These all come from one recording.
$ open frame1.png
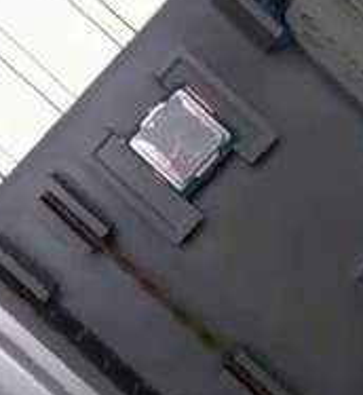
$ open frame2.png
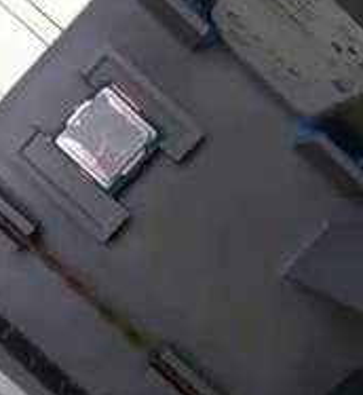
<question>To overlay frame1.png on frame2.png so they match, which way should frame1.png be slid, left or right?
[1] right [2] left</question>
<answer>2</answer>
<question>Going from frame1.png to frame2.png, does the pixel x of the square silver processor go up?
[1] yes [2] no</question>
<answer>2</answer>
